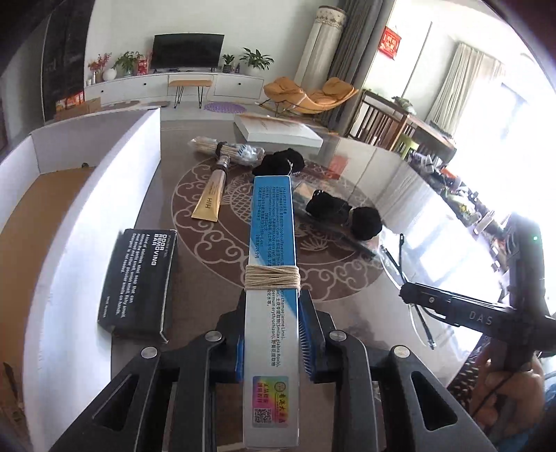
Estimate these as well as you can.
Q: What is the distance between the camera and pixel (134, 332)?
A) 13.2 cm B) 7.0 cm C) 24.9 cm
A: A)
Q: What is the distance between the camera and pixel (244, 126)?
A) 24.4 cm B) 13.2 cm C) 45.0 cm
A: C)
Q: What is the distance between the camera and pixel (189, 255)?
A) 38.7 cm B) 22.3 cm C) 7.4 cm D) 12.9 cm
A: B)
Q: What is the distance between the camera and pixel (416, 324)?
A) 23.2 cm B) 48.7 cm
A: A)
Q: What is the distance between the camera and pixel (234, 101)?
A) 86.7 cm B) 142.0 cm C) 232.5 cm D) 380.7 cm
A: C)
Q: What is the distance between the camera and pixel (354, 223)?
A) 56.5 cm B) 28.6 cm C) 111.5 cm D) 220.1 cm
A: B)
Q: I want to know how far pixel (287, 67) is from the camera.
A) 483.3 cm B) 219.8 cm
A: B)
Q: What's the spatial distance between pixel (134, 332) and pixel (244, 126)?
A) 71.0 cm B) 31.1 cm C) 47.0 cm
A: C)
